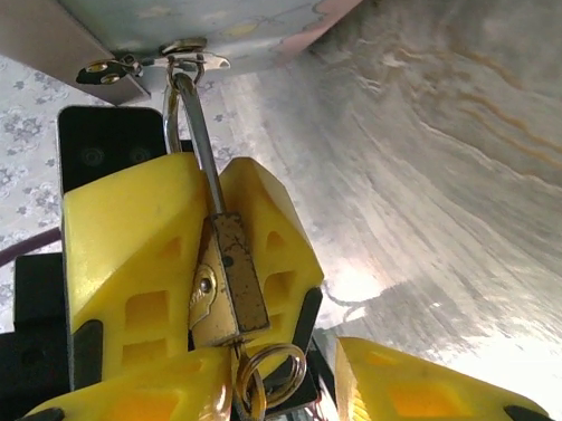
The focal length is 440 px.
Prompt: Of the two, pixel (x=165, y=412) and pixel (x=115, y=195), which is closest to the camera?
Response: pixel (x=165, y=412)

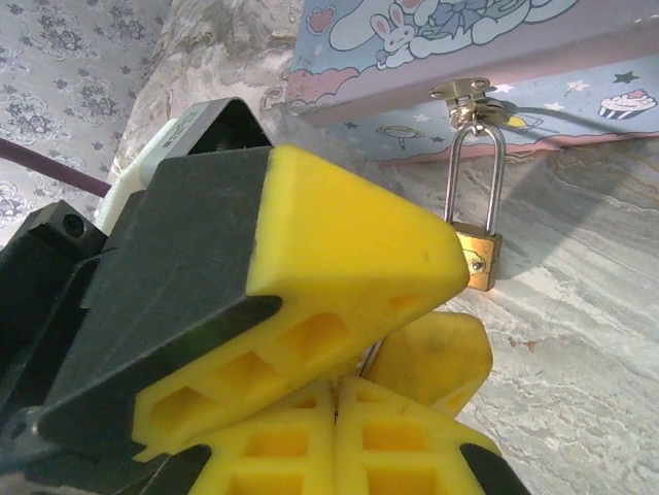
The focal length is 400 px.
Prompt: Of the two, the small latch located at (x=465, y=95) and the padlock located at (x=479, y=258), which is closest to the camera?
Response: the small latch

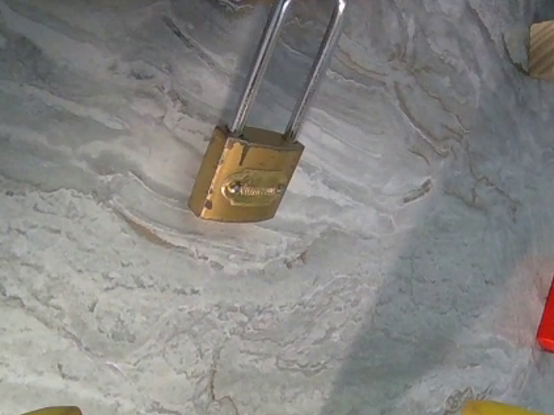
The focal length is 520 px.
Prompt: Of the two, the small brass padlock located at (x=245, y=180) and pixel (x=351, y=113), which is closest to the camera?
Response: the small brass padlock located at (x=245, y=180)

